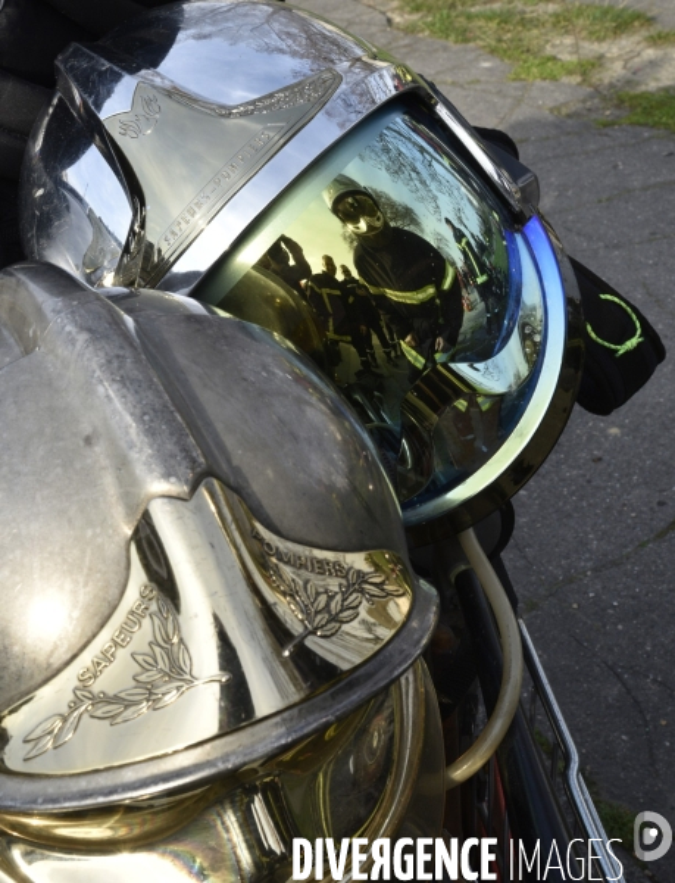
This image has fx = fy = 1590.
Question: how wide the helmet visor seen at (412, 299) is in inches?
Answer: 8.2 inches

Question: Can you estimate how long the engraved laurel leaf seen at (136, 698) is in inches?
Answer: 3.2 inches

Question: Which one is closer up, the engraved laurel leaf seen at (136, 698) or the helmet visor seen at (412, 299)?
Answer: The engraved laurel leaf

